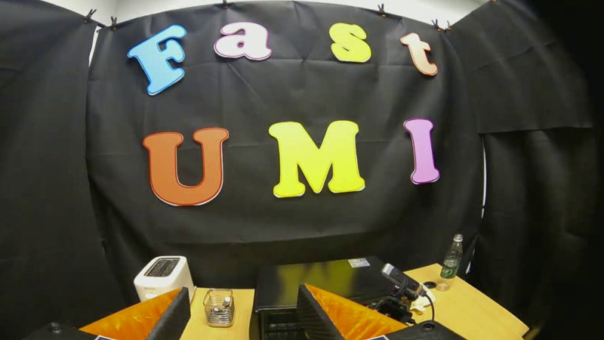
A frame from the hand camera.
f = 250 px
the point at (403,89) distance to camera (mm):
863
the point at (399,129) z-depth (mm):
863
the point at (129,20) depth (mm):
652
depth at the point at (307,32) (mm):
820
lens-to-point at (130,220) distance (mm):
660
